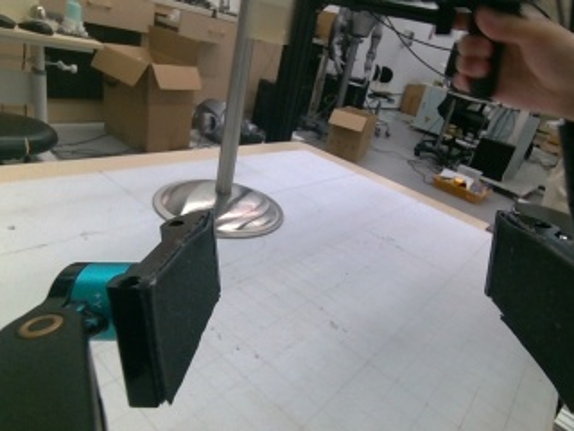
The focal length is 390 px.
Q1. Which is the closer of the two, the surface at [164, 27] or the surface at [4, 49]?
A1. surface at [4, 49]

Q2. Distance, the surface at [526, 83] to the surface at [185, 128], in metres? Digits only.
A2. 2.26

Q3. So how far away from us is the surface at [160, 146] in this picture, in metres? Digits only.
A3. 2.32

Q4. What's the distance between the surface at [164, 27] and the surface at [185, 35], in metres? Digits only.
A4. 0.13

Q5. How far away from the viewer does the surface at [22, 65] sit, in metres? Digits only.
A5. 1.86

